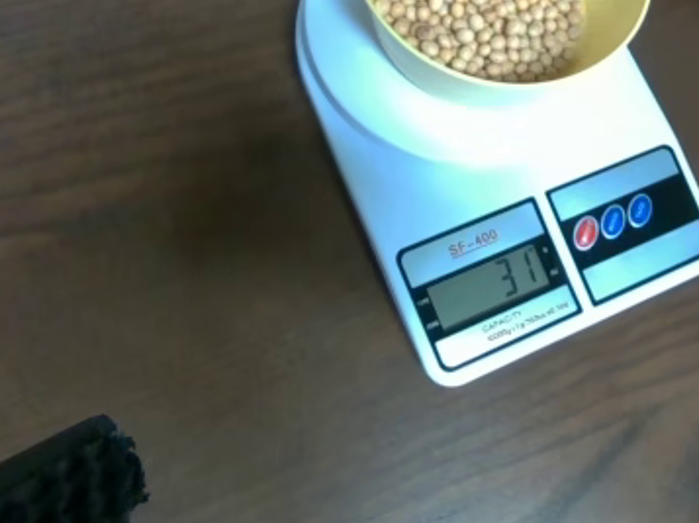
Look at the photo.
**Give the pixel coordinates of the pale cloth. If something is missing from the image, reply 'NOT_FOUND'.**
NOT_FOUND

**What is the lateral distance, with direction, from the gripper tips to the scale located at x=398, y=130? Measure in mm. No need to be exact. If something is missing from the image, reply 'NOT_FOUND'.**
left by 18 millimetres

